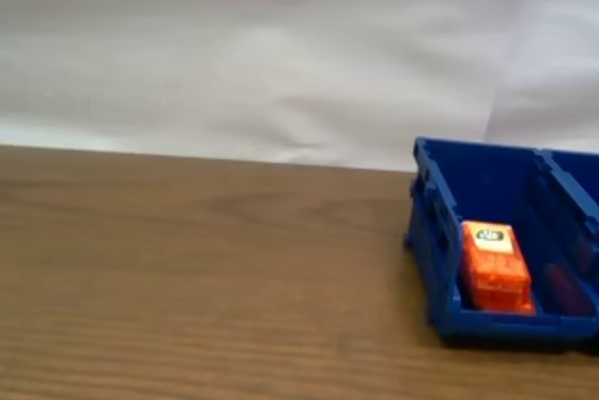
Relative to the camera, the orange box sits at a depth of 15 inches.
